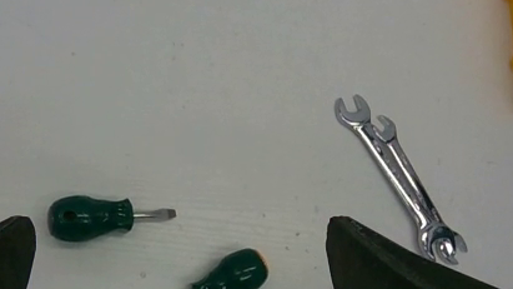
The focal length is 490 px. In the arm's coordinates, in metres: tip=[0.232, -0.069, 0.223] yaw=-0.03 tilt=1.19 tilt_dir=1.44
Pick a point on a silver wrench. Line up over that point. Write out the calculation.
Silver wrench: at (434, 235)
Where the gripper would land: (115, 281)
Error right in the picture: about 0.279 m
Error up in the picture: about 0.042 m
Picture right, in the arm's axes = (cos(yaw), sin(yaw)) = (cos(-0.03), sin(-0.03)) = (1.000, -0.030)
Picture up, in the arm's axes = (-sin(yaw), cos(yaw)) = (0.030, 1.000)
Move = error right * picture right + error up * picture up = 0.279 * (1.000, -0.030) + 0.042 * (0.030, 1.000) = (0.280, 0.034) m
Goal = tip + move = (0.232, -0.069) + (0.280, 0.034) = (0.512, -0.035) m
Length of the move = sqrt(0.280^2 + 0.034^2) = 0.282 m
Already lined up (within 0.02 m)? 0.282 >= 0.02, so no
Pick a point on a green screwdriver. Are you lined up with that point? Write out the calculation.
Green screwdriver: at (76, 217)
Where the gripper would land: (115, 281)
Error right in the picture: about -0.031 m
Error up in the picture: about 0.041 m
Picture right, in the arm's axes = (cos(yaw), sin(yaw)) = (cos(-0.03), sin(-0.03)) = (1.000, -0.030)
Picture up, in the arm's axes = (-sin(yaw), cos(yaw)) = (0.030, 1.000)
Move = error right * picture right + error up * picture up = -0.031 * (1.000, -0.030) + 0.041 * (0.030, 1.000) = (-0.030, 0.042) m
Goal = tip + move = (0.232, -0.069) + (-0.030, 0.042) = (0.202, -0.027) m
Length of the move = sqrt((-0.030)^2 + 0.042^2) = 0.052 m
Lined up (within 0.02 m)? 0.052 >= 0.02, so no
